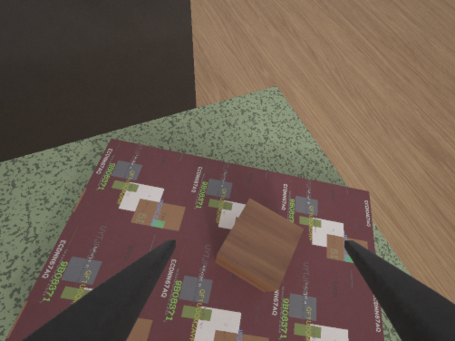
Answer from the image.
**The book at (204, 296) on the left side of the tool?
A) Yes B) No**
A

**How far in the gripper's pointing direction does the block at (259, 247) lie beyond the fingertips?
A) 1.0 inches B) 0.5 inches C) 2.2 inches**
B

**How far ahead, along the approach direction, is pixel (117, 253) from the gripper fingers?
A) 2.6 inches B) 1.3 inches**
B

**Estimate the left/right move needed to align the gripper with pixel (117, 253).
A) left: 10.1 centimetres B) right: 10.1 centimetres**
A

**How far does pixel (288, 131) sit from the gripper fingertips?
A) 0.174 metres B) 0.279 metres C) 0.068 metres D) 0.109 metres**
A

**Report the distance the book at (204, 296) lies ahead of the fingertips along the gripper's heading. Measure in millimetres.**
24 millimetres.

